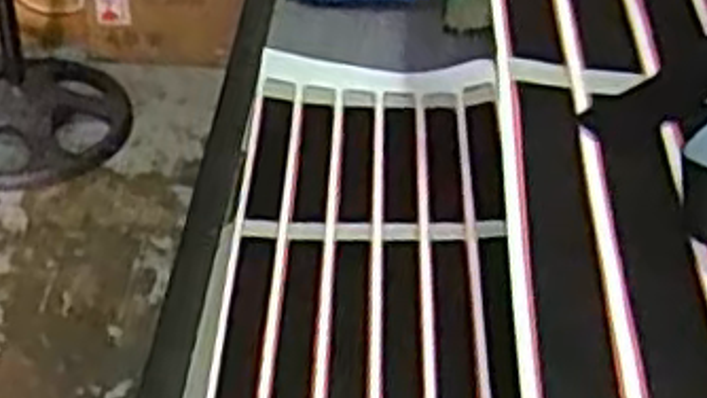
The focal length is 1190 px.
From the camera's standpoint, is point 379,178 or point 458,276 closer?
point 458,276

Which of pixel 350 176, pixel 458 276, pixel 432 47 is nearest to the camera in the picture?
pixel 458 276

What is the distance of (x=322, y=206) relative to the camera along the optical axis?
908 mm

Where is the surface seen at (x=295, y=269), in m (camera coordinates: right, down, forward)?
(-0.042, 0.052, 0.874)

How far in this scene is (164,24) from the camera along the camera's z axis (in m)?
2.480

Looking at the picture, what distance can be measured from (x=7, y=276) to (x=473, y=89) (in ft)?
4.064

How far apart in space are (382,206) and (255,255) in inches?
4.11

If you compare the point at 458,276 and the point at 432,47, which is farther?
the point at 432,47

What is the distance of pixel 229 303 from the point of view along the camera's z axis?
0.861 metres

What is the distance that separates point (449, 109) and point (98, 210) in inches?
49.75

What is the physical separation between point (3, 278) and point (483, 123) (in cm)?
123.7

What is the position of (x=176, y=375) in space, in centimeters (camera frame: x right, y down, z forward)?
(-11.8, 11.8, 80.7)

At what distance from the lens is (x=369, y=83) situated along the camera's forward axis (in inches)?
41.39

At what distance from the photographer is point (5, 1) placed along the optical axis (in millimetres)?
2454

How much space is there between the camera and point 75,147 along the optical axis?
2.322 meters

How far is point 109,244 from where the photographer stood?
2.107 m

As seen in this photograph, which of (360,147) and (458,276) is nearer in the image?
(458,276)

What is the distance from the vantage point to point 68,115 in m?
2.359

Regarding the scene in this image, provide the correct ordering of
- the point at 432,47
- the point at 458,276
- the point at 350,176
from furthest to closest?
the point at 432,47 → the point at 350,176 → the point at 458,276

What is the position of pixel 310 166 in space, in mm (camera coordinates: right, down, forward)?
(-35, -27, 960)

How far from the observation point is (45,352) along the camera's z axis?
1.855 m

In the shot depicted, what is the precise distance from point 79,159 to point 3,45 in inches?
14.09

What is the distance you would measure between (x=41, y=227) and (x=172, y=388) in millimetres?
1382
